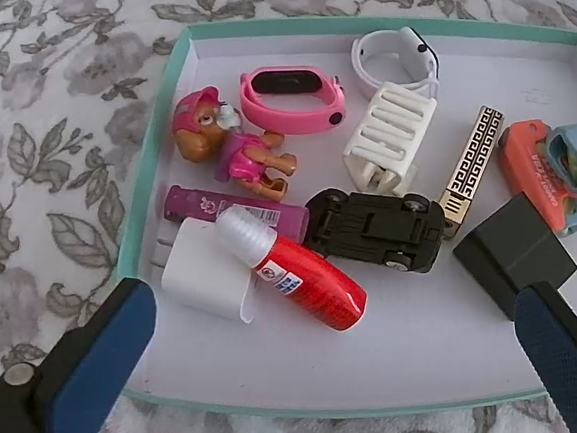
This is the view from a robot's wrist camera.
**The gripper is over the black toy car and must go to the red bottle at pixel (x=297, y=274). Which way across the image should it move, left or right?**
left

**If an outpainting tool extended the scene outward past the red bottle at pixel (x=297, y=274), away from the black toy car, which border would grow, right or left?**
left

